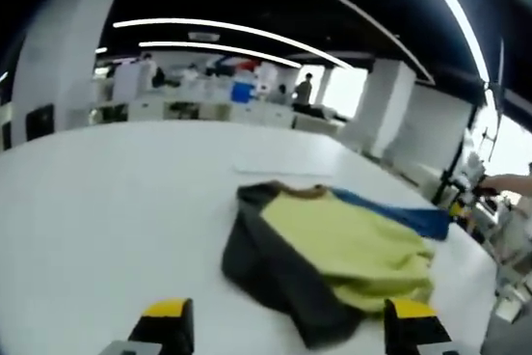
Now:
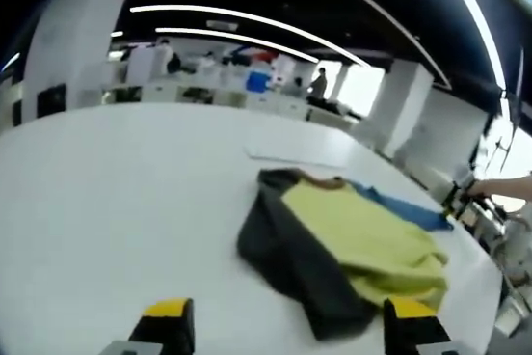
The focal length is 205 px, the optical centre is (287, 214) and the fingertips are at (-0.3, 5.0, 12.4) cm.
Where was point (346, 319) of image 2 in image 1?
[330, 328]
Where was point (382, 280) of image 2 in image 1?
[365, 286]
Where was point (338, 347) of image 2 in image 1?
[325, 354]
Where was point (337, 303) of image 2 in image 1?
[321, 313]
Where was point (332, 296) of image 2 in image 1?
[315, 307]
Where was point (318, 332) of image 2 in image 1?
[307, 341]
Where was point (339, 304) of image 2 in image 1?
[322, 314]
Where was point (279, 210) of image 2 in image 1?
[259, 227]
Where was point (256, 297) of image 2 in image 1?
[243, 312]
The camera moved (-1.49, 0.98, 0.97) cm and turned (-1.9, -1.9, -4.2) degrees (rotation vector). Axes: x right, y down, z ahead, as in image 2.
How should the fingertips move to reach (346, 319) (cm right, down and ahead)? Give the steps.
Same point in image 1: (330, 328)
Lens distortion: too large to triangulate
Depth by eye: about 15.9 cm
Right of the camera: about 5.2 cm
Down from the camera: about 9.3 cm
Offset = (right, down, depth) - fingertips = (5.2, 9.3, 15.9) - (-0.3, 5.0, 12.4) = (5.5, 4.3, 3.5) cm
If I closed now, would that point be between the fingertips? no
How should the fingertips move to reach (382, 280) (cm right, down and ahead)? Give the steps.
Same point in image 1: (365, 286)
Lens distortion: too large to triangulate
Depth by eye: about 19.5 cm
Right of the camera: about 10.1 cm
Down from the camera: about 7.0 cm
Offset = (right, down, depth) - fingertips = (10.1, 7.0, 19.5) - (-0.3, 5.0, 12.4) = (10.4, 2.0, 7.1) cm
If I closed now, would that point be between the fingertips? no
